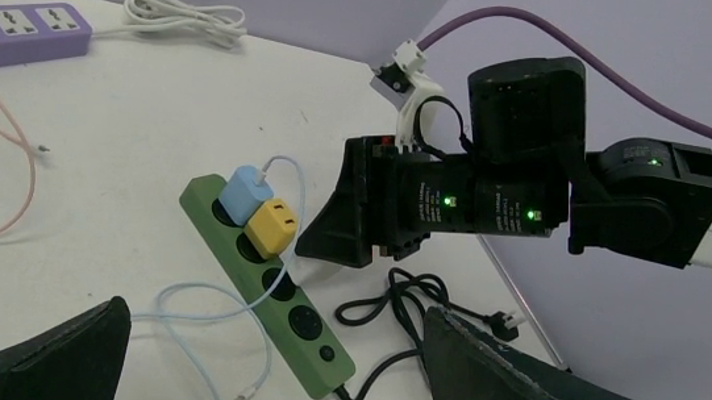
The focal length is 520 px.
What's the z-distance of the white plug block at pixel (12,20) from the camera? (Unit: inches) It's 20.0 in away.
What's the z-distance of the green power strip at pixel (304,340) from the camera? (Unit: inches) It's 18.9 in away.
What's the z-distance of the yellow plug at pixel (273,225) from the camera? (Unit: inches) It's 18.9 in away.
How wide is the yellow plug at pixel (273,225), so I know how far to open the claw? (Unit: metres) I'd estimate 0.048 m.
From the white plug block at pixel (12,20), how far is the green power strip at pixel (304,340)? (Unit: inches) 16.8 in or so.
